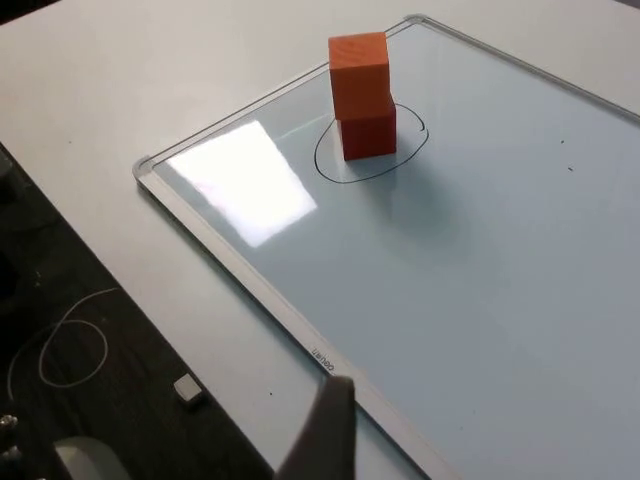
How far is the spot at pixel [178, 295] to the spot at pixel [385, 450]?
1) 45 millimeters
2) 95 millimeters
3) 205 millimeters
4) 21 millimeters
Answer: 3
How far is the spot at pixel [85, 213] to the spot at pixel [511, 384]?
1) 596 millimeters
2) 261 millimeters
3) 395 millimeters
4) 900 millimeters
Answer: 3
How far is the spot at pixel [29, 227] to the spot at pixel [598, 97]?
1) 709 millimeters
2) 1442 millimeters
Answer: 2
